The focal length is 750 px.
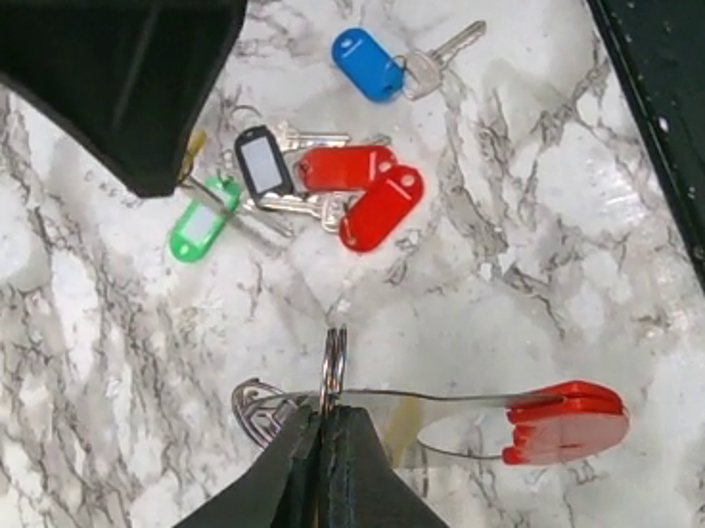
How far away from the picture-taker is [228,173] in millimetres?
391

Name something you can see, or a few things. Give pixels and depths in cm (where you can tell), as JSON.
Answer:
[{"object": "blue tag", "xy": [368, 62], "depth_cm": 38.5}, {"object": "keys", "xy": [311, 178], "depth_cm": 37.2}, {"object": "keyring", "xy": [334, 360]}, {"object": "marble table", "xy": [31, 360], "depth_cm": 38.6}]

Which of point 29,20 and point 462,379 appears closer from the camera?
point 29,20

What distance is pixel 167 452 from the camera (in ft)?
1.14

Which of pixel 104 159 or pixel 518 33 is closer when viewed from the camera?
pixel 104 159

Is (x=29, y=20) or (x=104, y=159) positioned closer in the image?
(x=29, y=20)

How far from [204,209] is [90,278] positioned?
70mm

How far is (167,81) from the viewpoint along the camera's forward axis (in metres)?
0.22

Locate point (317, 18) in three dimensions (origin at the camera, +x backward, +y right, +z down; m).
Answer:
(-0.409, -0.019, -0.129)

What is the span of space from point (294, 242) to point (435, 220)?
6.9cm

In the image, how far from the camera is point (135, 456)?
35.3cm

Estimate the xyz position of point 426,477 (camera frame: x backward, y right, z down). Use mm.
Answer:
(-313, 31, 91)

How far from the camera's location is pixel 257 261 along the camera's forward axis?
370mm

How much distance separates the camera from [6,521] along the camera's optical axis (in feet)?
1.18

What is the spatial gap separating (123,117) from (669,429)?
0.23 m

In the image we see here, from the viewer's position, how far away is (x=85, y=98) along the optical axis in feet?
0.68

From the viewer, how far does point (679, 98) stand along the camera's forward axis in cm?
34.1

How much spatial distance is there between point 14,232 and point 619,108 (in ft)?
1.05
